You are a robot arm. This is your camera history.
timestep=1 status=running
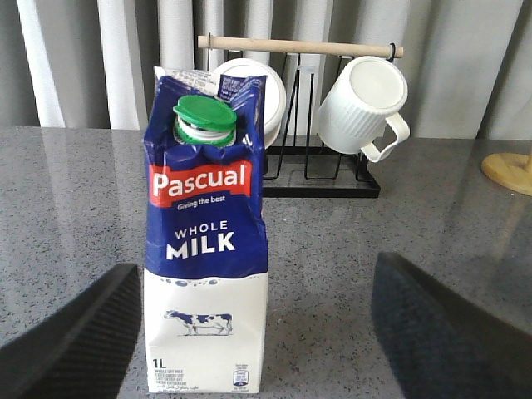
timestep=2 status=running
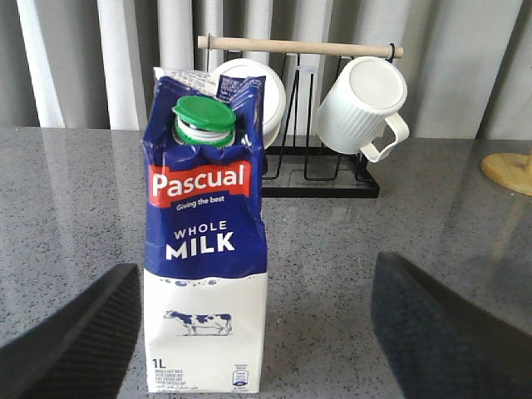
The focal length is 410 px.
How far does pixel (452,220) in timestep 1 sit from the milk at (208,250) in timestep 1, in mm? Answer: Roughly 372 mm.
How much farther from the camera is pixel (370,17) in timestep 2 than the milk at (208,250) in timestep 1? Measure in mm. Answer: 404 mm.
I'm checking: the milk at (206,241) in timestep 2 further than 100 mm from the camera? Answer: Yes.
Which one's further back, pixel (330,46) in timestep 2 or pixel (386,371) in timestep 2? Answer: Pixel (330,46) in timestep 2.
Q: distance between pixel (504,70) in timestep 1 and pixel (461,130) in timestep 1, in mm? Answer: Roughly 114 mm.
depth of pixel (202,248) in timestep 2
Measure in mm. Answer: Roughly 212 mm.
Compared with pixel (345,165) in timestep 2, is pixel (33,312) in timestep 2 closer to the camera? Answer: Yes.
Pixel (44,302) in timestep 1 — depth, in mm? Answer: Roughly 333 mm.
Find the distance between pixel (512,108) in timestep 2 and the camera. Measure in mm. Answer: Roughly 675 mm.
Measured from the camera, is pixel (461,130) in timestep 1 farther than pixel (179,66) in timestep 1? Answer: Yes.
